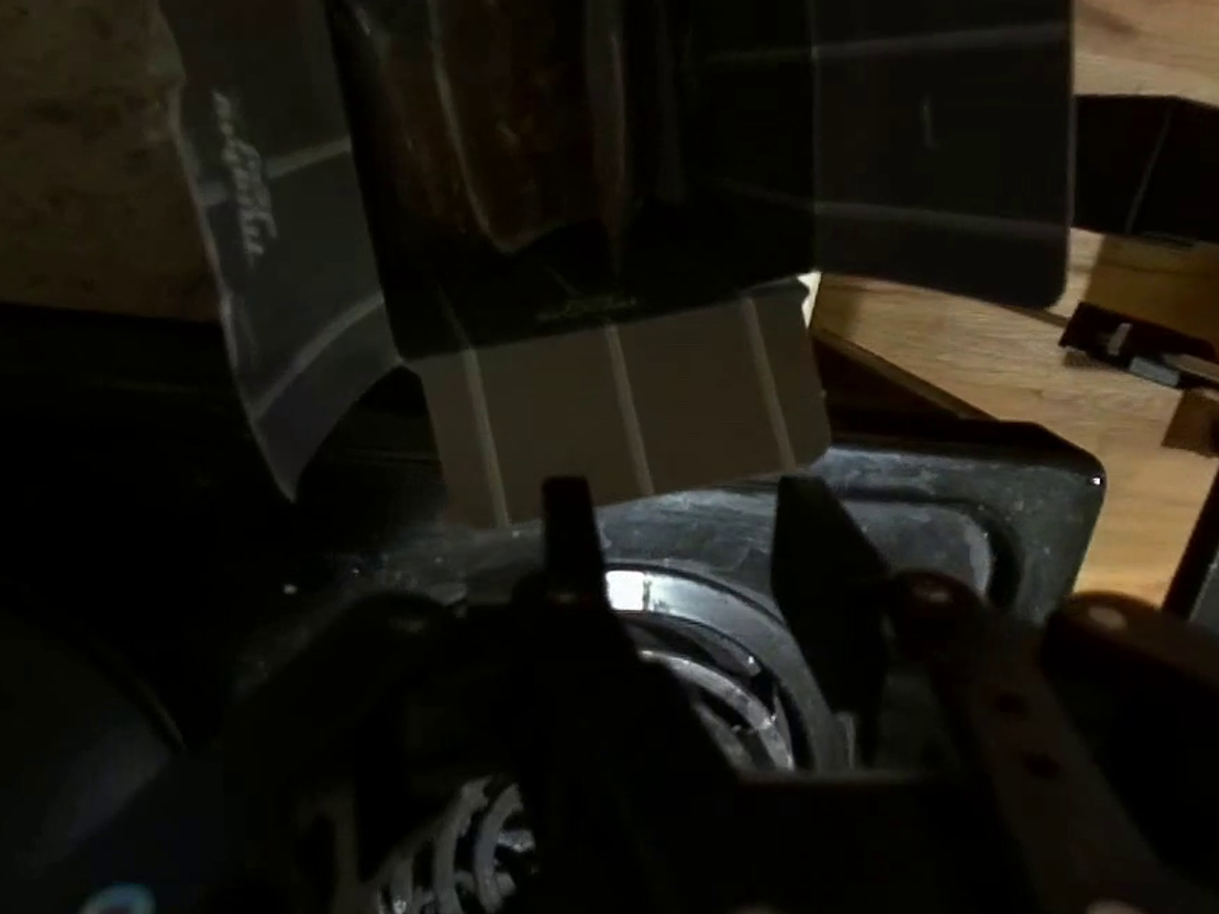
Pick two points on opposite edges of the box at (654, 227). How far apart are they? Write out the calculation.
Actual size ~ 12.5 cm
Endpoints: (203, 227), (1065, 227)
Size in the image = 1065 - 203 = 862 px
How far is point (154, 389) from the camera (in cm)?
28.2
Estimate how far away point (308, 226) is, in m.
0.162
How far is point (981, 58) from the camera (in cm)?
15.7
